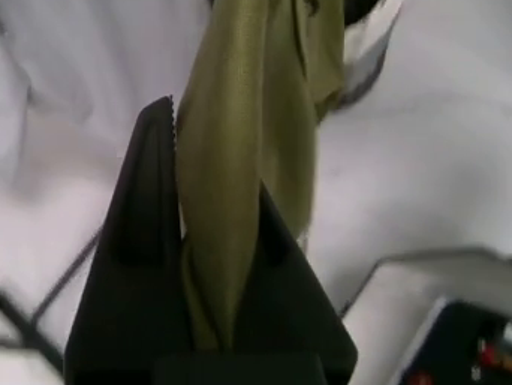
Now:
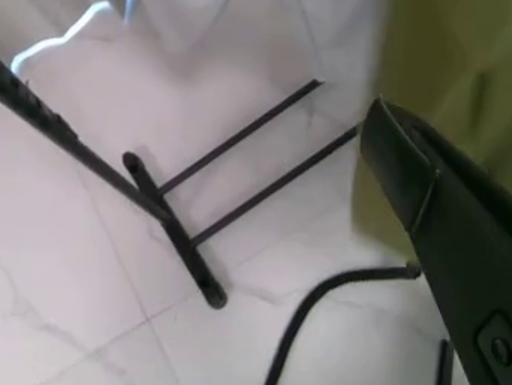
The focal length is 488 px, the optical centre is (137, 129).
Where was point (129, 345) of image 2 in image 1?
out of view
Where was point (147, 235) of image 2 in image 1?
[29, 375]
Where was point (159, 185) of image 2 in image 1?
[29, 315]
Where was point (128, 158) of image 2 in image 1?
out of view
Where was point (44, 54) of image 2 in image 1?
out of view
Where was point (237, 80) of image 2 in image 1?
[78, 187]
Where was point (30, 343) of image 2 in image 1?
out of view
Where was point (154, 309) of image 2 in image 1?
out of view
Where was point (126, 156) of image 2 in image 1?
out of view
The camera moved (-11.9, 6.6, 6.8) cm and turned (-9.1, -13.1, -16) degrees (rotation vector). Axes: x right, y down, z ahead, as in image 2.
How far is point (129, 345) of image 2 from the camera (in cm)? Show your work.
Match in image 1: out of view, so can't triangulate
Estimated depth ≈ 103.5 cm
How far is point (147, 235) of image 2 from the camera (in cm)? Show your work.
Match in image 1: (29, 375)
Lens distortion: small
With the camera's turn undone = (29, 375) rotated by (9.1, 13.1, 16) degrees = (97, 258)
Disparity in x = 97 − 147 = -50 px
Pixels from centre = 97 − 137 = -40 px
Depth = (focal length × move right − pixels from centre × move ahead) ÷ disparity = (488 × (-11.9) − (-40) × 6.8) ÷ (-50) = (-5807.2 − (-272)) ÷ (-50) = -5535.2 ÷ (-50) = 110.7 cm
